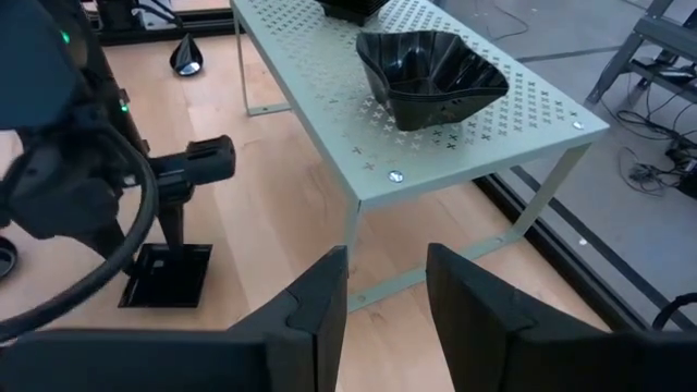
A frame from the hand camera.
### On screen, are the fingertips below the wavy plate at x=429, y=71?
Yes

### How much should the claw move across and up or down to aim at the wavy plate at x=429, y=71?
54 millimeters to the right, then 52 millimeters up

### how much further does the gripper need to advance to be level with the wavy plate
Approximately 208 millimeters

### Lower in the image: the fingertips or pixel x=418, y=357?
Pixel x=418, y=357

